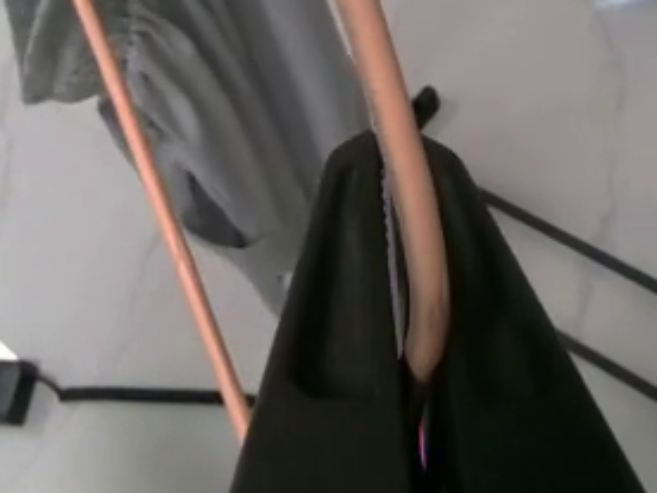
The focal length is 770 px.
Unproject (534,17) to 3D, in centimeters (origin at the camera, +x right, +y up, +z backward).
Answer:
(38.1, 42.3, -139.8)

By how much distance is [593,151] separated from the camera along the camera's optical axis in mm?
1269

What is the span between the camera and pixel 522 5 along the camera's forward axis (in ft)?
4.635

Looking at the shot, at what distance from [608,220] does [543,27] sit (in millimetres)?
399

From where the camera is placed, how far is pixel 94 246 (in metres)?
1.413

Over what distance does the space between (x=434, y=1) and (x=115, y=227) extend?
2.432 ft

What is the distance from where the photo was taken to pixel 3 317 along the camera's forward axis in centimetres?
137.8

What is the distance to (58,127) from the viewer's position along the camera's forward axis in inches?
61.01

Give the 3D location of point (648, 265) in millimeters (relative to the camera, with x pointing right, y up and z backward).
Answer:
(485, -28, -1175)

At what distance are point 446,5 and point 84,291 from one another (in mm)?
854

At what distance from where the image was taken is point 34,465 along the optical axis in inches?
49.36

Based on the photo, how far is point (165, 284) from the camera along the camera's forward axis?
1348mm

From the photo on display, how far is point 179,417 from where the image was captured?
49.06 inches

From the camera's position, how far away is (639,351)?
1.131 m

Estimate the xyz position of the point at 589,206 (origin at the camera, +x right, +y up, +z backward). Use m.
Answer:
(0.416, 0.066, -1.233)
